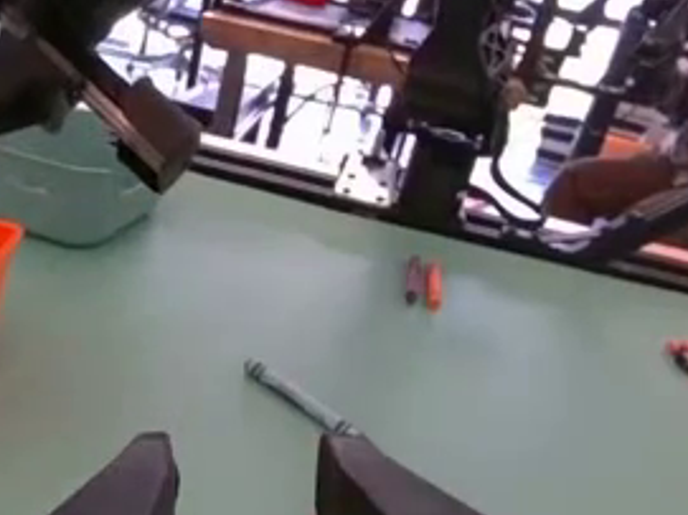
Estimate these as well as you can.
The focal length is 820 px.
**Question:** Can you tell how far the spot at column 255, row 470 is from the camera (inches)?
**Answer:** About 14.9 inches.

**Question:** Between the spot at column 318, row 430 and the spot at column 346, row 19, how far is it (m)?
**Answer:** About 1.921 metres.

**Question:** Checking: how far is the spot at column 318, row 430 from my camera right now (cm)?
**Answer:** About 42.8 centimetres.

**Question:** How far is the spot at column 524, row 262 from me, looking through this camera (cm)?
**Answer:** About 77.2 centimetres.

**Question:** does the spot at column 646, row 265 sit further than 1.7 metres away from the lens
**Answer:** No.

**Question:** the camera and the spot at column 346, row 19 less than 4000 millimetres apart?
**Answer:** Yes.

